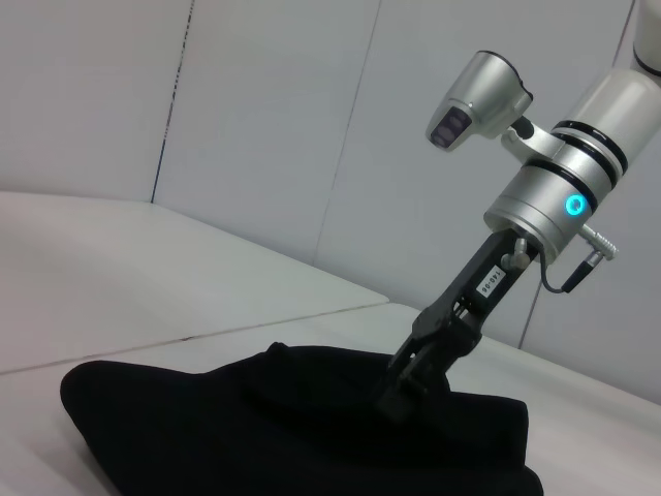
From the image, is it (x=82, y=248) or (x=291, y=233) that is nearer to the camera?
(x=82, y=248)

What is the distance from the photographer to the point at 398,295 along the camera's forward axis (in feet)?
3.349

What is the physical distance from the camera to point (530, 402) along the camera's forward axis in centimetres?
68.8

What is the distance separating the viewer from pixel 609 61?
33.88 inches

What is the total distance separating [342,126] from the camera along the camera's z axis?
105.1 cm

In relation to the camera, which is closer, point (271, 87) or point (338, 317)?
point (338, 317)

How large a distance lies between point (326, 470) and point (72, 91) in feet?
2.825

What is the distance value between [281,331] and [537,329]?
1.365 feet

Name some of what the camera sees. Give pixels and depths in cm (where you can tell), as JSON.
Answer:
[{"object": "pale wall", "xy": [257, 124], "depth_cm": 112.6}, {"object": "fabric", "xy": [207, 433]}]

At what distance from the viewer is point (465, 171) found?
3.144ft

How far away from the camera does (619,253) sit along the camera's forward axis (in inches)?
33.84

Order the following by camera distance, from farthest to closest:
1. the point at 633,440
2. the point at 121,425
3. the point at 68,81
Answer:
the point at 68,81, the point at 633,440, the point at 121,425

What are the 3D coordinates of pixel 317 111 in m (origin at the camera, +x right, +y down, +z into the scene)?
(-0.010, -0.240, 1.070)

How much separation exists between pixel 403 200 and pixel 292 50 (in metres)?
0.330

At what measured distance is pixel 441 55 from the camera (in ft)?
3.176

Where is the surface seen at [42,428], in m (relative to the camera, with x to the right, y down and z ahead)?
(-0.176, 0.110, 0.398)

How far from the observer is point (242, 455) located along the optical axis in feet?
1.299

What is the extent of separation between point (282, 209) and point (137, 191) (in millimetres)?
298
